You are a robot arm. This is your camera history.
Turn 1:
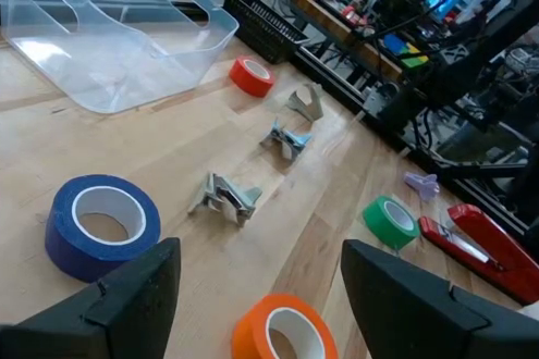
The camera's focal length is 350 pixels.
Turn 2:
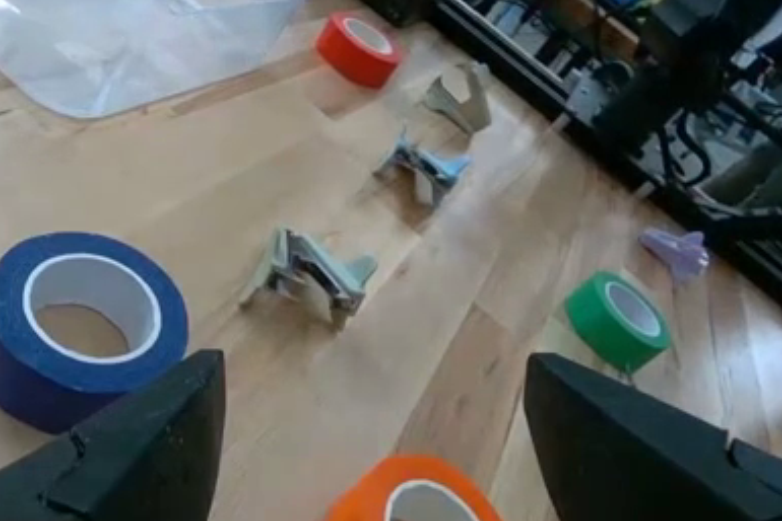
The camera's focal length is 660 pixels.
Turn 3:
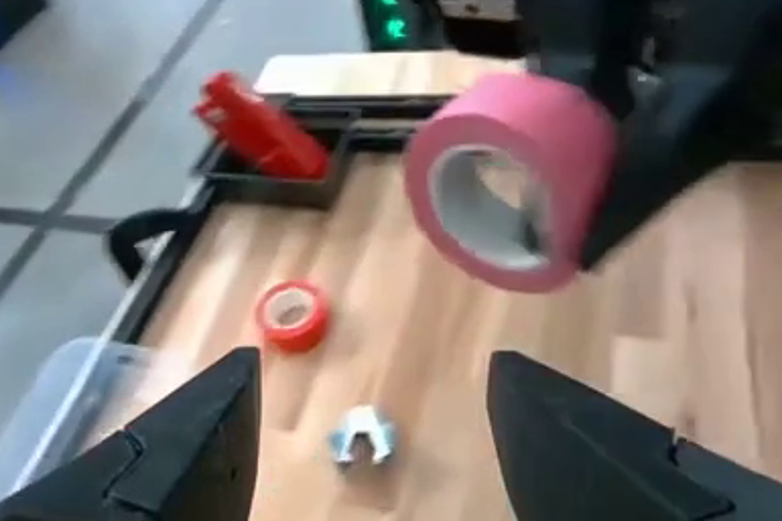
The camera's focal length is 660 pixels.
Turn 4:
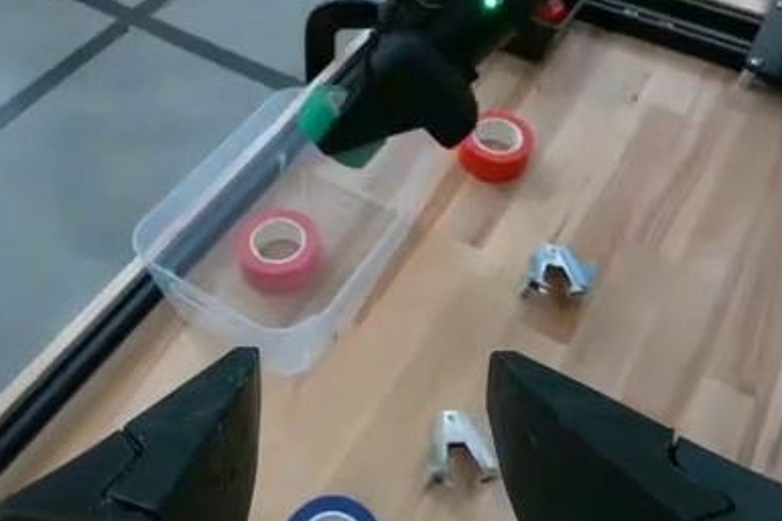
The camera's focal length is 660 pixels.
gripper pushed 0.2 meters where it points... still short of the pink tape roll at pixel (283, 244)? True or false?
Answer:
true
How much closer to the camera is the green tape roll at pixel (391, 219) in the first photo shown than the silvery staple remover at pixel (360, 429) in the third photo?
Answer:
0.097 meters
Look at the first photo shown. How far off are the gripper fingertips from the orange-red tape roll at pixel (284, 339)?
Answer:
0.149 meters
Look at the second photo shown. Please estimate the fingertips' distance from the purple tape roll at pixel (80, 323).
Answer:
0.148 meters
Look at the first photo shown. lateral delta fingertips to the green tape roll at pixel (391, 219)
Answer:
0.169 meters to the right
